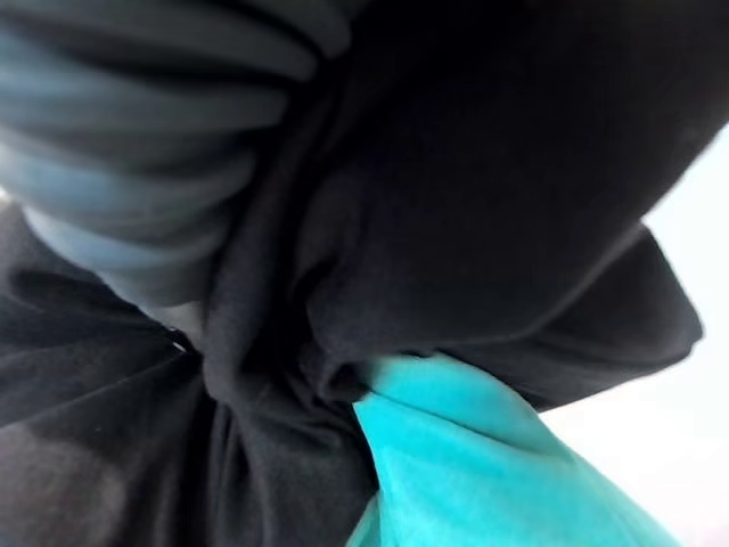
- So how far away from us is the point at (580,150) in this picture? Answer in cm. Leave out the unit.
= 6.4
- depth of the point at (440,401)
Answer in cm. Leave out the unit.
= 8.9
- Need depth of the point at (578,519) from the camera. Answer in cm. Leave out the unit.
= 8.4
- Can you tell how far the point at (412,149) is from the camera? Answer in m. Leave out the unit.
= 0.068
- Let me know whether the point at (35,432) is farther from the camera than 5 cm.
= Yes.
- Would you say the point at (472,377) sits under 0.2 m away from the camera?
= Yes.
